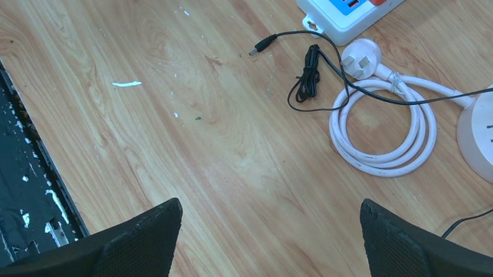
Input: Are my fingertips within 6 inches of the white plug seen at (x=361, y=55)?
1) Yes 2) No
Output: 2)
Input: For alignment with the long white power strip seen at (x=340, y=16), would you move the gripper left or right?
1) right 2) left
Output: 1)
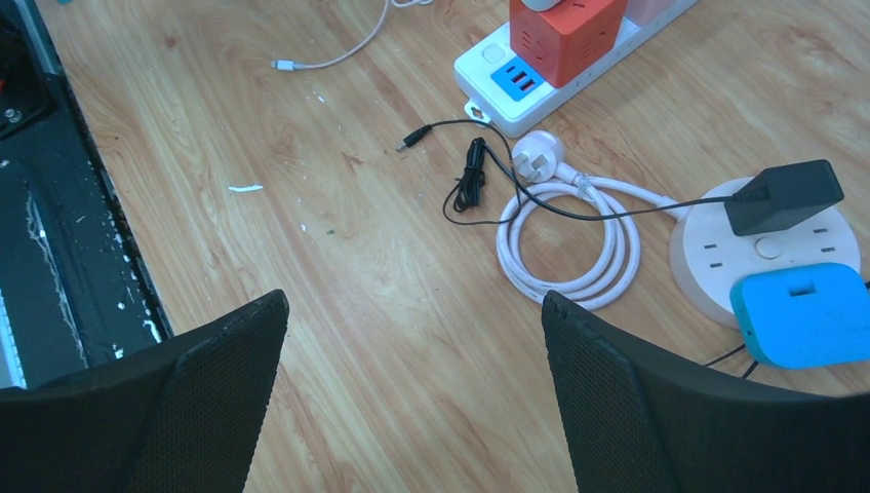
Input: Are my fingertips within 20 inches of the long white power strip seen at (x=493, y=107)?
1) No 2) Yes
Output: 2)
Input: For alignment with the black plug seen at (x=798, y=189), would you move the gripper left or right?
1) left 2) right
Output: 2)
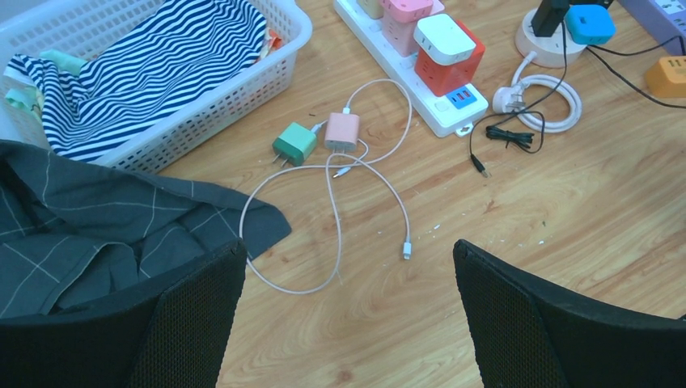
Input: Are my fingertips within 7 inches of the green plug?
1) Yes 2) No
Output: 2)
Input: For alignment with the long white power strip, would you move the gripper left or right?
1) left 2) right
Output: 2)
